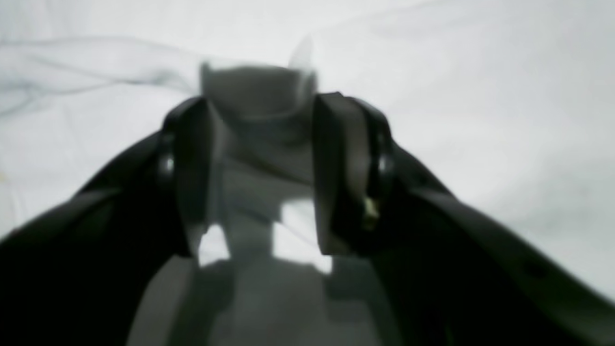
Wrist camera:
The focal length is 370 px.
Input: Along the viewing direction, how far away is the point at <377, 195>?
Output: Approximately 8.2cm
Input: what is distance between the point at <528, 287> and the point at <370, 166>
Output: Approximately 3.6cm
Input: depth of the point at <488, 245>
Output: Approximately 6.4cm
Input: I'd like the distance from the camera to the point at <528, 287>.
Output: Approximately 5.7cm
